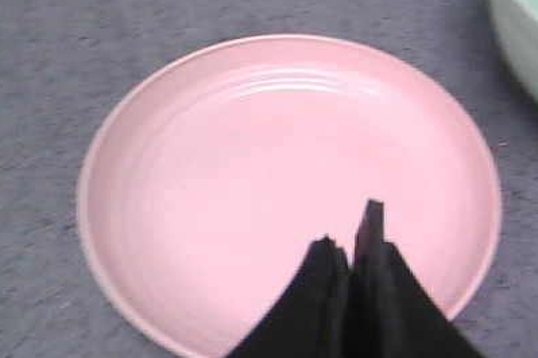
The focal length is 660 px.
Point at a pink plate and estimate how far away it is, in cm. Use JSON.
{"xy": [252, 148], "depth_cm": 35.2}
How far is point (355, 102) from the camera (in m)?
0.371
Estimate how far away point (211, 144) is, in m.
0.351
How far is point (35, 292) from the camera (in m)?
0.301
